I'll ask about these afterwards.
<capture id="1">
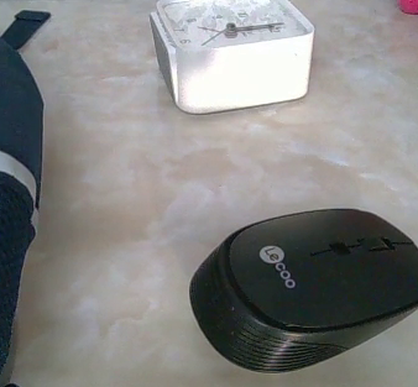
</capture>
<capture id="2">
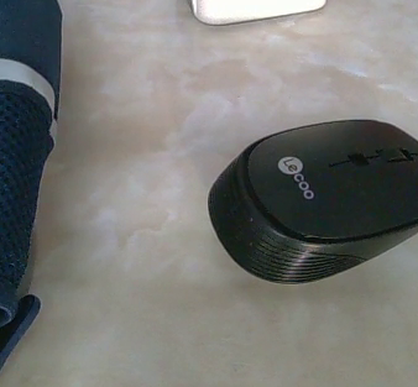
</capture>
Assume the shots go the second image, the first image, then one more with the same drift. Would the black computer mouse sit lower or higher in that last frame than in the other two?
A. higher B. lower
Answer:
B
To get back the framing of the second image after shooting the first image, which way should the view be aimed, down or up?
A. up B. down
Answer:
B
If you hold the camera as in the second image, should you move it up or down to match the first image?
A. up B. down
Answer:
A
